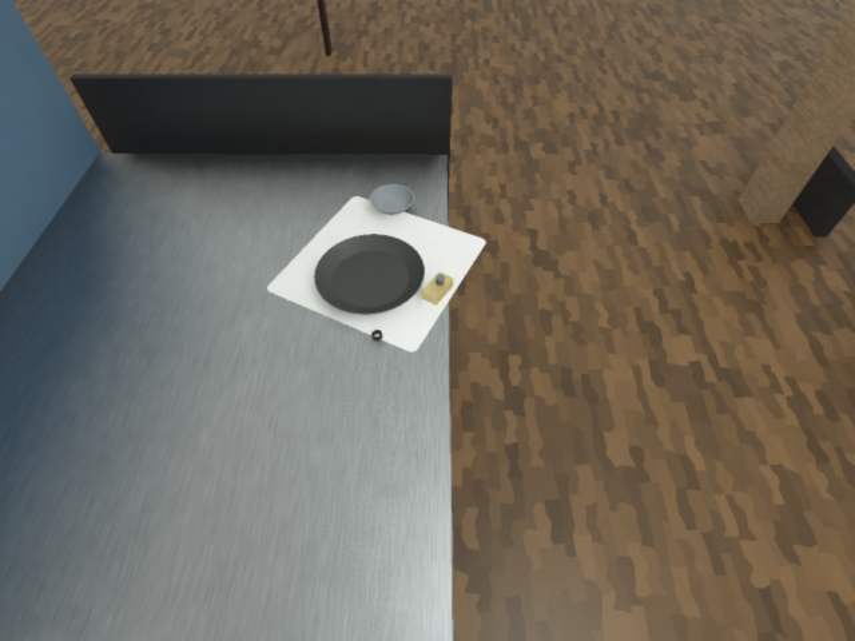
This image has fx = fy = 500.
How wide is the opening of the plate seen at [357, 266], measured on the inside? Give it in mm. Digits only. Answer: 217
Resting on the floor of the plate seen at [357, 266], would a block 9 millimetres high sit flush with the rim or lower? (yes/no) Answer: Yes.
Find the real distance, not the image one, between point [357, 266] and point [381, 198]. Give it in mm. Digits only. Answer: 218
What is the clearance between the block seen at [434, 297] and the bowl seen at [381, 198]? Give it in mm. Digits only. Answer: 201
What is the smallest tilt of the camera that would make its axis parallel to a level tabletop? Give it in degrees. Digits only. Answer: 52
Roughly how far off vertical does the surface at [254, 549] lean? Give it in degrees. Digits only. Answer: 90
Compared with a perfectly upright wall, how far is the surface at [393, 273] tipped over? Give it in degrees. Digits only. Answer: 90
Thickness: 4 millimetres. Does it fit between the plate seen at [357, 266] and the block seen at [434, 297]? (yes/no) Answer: Yes.
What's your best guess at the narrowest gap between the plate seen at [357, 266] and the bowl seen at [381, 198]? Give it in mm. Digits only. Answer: 67
